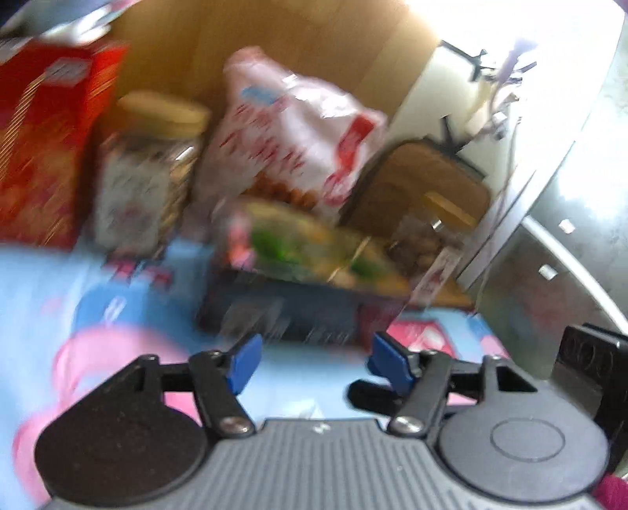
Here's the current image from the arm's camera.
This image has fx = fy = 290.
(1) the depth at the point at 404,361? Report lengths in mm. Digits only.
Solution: 106
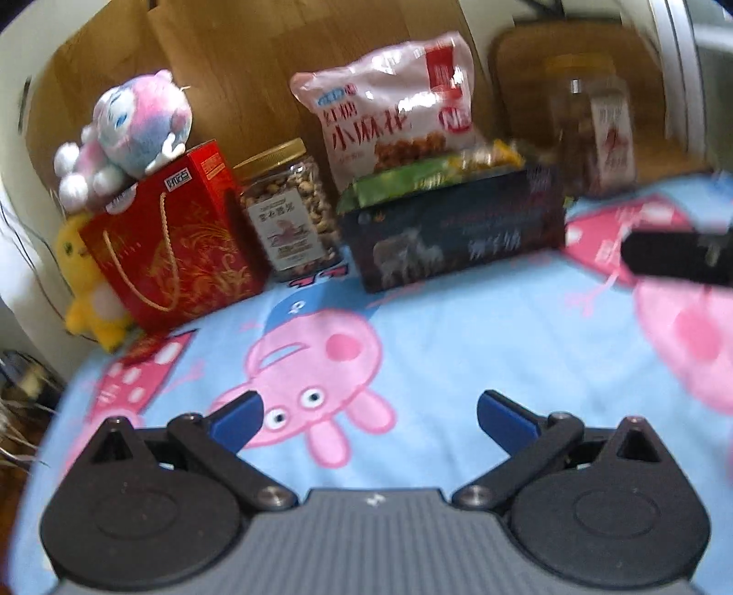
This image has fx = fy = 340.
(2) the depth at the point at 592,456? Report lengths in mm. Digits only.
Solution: 73
